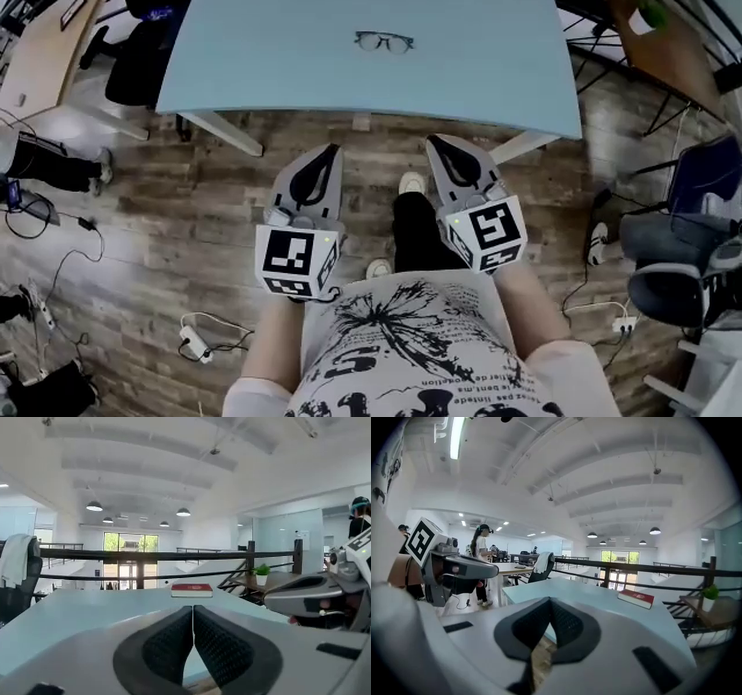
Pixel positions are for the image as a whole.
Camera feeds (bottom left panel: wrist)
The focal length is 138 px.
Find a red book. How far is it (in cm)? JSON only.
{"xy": [192, 590], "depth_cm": 92.4}
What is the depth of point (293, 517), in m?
4.516
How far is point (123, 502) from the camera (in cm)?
637.8
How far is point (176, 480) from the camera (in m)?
5.303
